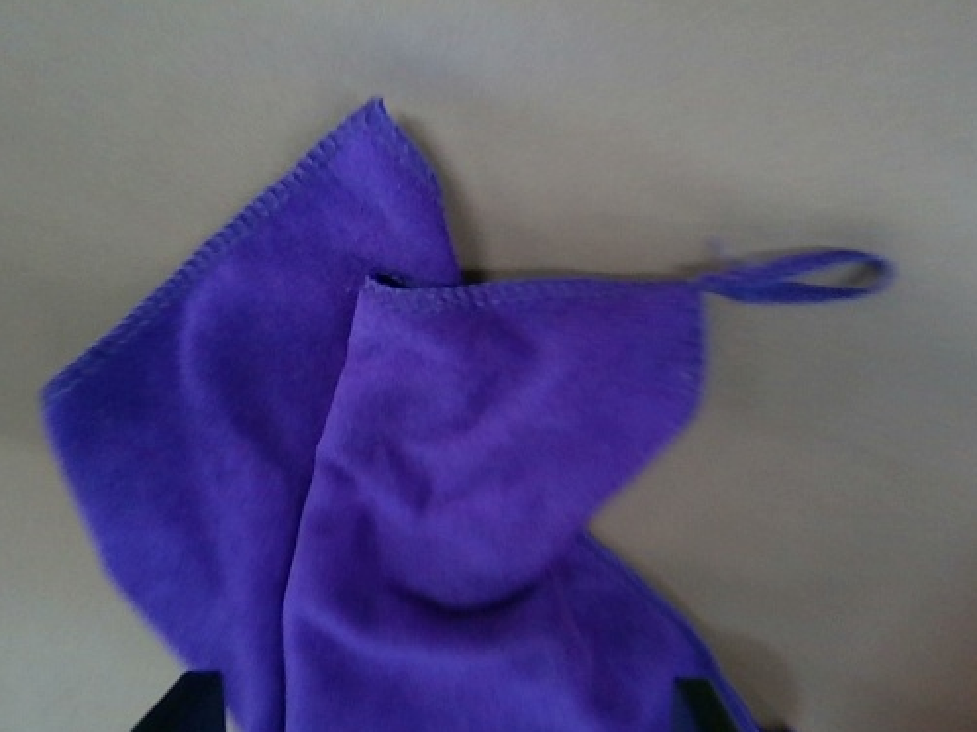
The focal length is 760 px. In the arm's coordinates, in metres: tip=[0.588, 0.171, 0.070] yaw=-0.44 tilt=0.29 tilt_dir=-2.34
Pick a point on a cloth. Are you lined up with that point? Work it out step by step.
Cloth: pixel (440, 530)
Going straight down, the gripper lands at: (485, 540)
Error right in the picture ≈ -0.013 m
Error up in the picture ≈ 0.003 m
Picture right, in the arm's axes = (cos(yaw), sin(yaw)) = (cos(-0.44), sin(-0.44)) = (0.905, -0.426)
Picture up, in the arm's axes = (-sin(yaw), cos(yaw)) = (0.426, 0.905)
Move = error right × picture right + error up × picture up = -0.013 × (0.905, -0.426) + 0.003 × (0.426, 0.905) = (-0.010, 0.008) m
Target = tip + move = (0.588, 0.171) + (-0.010, 0.008) = (0.578, 0.179) m
Distance to move = √((-0.010)² + 0.008²) = 0.013 m
Lined up (within 0.02 m)? 0.013 < 0.02, so yes
